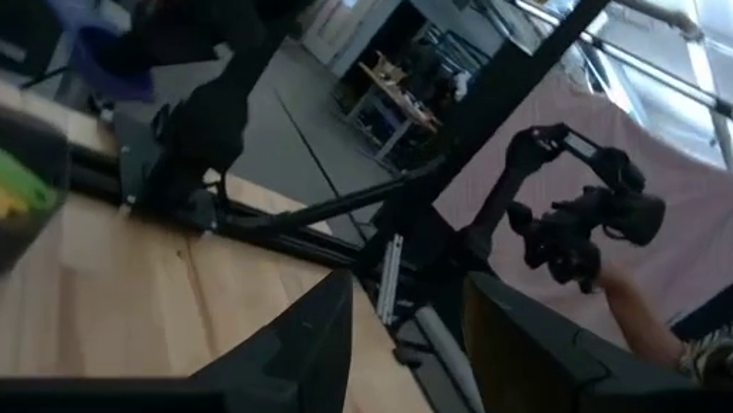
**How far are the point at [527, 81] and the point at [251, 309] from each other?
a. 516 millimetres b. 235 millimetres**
a

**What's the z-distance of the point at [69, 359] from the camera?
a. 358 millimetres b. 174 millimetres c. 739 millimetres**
a

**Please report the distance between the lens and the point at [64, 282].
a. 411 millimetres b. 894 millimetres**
a

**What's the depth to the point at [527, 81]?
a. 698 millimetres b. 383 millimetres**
a

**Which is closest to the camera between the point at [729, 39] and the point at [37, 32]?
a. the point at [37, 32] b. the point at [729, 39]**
a

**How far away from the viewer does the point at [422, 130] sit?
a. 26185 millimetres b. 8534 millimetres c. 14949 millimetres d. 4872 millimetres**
d

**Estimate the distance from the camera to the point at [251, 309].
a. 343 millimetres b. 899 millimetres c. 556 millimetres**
c

